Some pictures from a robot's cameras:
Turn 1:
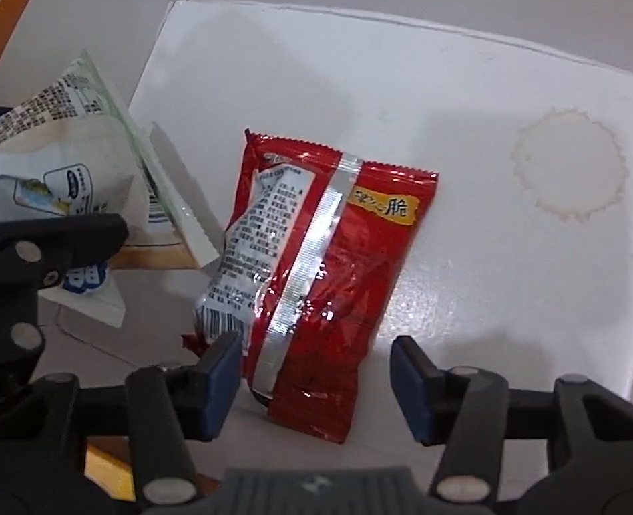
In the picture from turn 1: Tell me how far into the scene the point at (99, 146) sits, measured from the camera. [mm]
146
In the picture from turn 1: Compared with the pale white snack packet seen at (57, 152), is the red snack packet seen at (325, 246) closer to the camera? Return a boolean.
false
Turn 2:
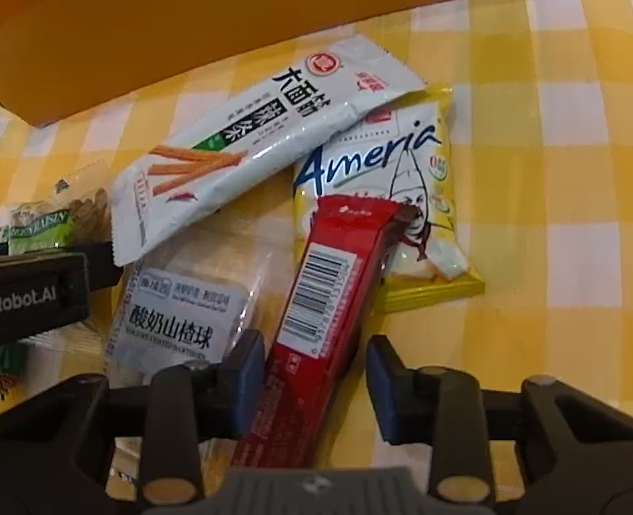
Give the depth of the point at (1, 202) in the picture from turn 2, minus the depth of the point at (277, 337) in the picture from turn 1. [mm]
53
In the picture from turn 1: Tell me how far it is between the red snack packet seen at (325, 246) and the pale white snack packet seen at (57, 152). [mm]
107
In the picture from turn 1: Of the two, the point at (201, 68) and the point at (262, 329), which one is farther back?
point at (201, 68)
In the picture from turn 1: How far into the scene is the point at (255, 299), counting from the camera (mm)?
200
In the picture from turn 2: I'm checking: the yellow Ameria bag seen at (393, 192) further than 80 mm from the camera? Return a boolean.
true
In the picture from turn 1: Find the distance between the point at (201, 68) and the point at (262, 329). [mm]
150
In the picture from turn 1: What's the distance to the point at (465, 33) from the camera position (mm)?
230
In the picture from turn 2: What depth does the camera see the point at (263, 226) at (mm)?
197
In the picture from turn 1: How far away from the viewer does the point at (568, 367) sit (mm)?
197
